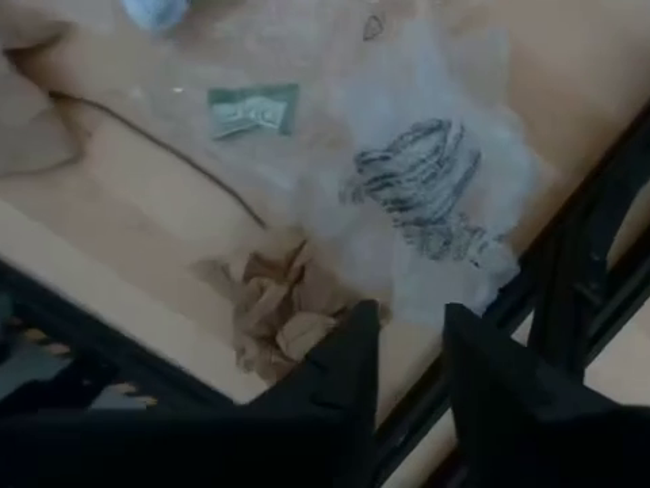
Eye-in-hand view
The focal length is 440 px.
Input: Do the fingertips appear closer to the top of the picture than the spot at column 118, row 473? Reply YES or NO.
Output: YES
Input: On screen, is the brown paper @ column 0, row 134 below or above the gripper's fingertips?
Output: above
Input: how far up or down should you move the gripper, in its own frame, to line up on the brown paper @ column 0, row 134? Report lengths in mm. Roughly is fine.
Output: 29 mm up
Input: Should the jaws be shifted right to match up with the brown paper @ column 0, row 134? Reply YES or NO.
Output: NO
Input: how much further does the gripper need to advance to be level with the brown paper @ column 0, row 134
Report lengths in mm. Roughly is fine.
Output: approximately 142 mm
